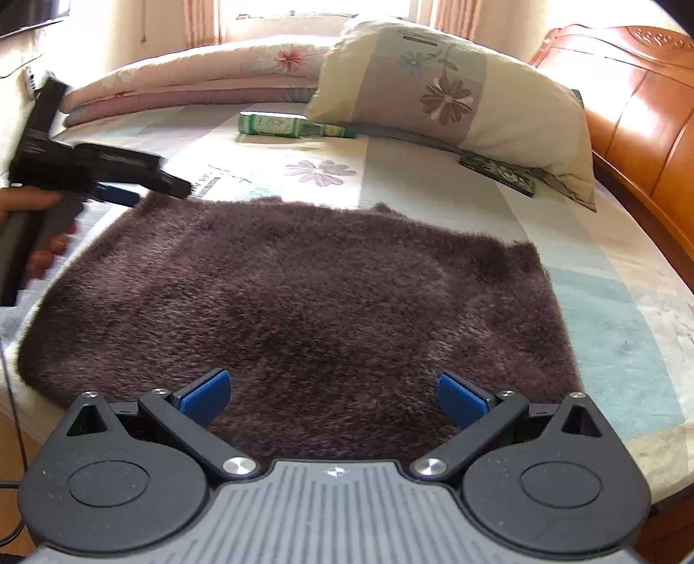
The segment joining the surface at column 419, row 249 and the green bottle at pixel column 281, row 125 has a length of forty-six centimetres.
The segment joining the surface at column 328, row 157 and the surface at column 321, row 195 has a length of fourteen centimetres.
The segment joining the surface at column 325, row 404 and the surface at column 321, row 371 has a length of two centimetres.
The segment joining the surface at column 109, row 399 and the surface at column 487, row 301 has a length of twenty-eight centimetres.
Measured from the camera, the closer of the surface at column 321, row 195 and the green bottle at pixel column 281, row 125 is the surface at column 321, row 195.
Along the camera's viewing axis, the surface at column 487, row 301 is twenty-four centimetres out.
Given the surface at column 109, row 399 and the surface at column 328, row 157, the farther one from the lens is the surface at column 328, row 157.
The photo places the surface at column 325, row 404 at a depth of seventeen centimetres.
